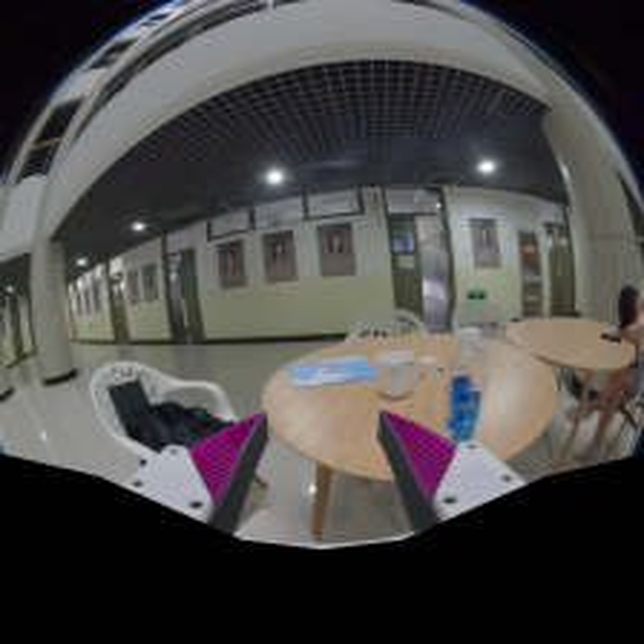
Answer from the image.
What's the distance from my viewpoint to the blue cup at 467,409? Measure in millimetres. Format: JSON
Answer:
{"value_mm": 301}
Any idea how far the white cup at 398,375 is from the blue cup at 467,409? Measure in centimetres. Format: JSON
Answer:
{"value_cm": 26.3}
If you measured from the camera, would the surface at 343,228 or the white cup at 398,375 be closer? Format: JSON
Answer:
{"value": "white cup at 398,375"}
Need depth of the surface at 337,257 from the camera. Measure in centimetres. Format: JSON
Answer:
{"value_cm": 429.8}
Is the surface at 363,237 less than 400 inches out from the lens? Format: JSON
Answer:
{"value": true}
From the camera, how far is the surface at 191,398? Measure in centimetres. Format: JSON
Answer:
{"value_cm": 216.3}
